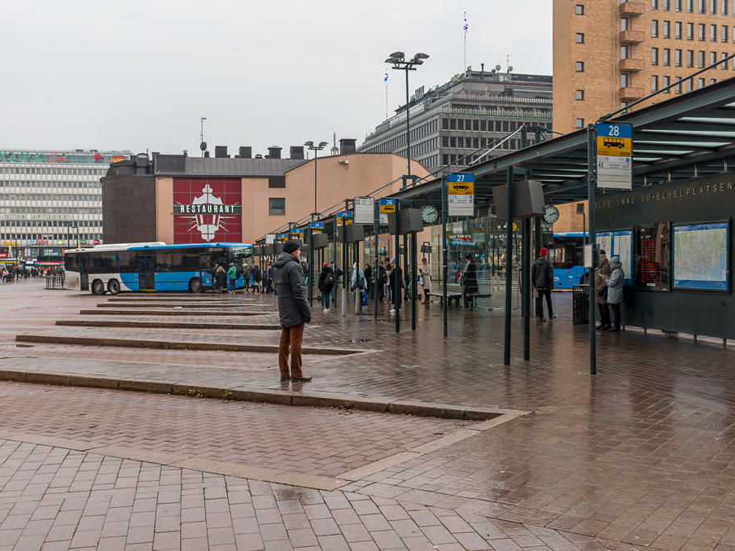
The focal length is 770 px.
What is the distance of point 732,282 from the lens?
1242 cm

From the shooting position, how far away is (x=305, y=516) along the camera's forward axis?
4.82 m

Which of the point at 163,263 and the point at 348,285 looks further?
the point at 163,263

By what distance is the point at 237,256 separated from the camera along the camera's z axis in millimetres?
47230

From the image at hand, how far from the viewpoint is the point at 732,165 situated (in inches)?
611

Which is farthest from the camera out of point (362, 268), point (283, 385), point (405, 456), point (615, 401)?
point (362, 268)

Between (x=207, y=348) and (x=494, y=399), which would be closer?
(x=494, y=399)

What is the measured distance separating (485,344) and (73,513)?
9.64 meters

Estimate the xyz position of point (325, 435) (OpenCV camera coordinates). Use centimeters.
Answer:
(-39, 150, 724)

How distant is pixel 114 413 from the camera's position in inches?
345

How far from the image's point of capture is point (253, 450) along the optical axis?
665 cm

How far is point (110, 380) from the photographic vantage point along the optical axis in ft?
35.3

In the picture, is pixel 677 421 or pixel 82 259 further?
pixel 82 259

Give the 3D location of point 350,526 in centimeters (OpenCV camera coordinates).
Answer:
(-10, 150, 461)

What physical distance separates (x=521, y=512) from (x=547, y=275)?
14.7 metres

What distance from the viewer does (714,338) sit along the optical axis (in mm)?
14512

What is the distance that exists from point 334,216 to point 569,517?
78.8ft

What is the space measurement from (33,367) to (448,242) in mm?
13606

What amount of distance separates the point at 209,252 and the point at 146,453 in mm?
39437

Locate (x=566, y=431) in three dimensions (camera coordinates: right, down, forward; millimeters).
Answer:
(1758, 1378, 6775)

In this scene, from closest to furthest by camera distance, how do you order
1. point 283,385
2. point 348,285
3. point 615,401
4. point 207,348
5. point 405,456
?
point 405,456
point 615,401
point 283,385
point 207,348
point 348,285

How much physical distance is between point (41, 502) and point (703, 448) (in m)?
4.96

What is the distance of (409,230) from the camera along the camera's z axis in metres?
17.3
